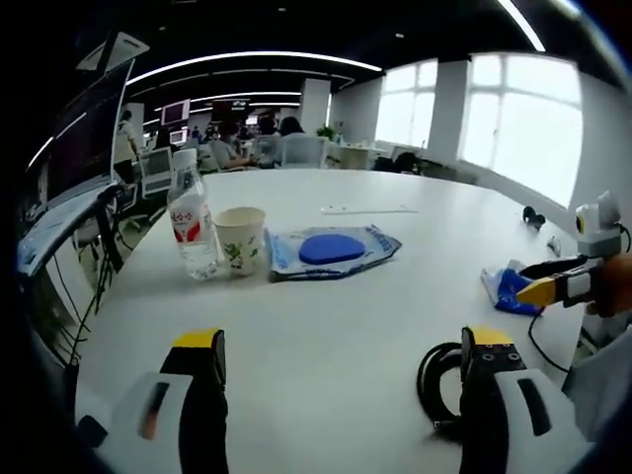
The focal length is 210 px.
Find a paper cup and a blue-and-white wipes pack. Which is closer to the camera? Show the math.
Paper cup: pixel (249, 236), depth ≈ 24.9 cm
Blue-and-white wipes pack: pixel (283, 246), depth ≈ 33.6 cm
Comparison: 24.9 < 33.6
Closer to the camera: paper cup
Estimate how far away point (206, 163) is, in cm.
364.6
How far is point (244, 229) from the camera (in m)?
0.239
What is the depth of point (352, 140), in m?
5.154
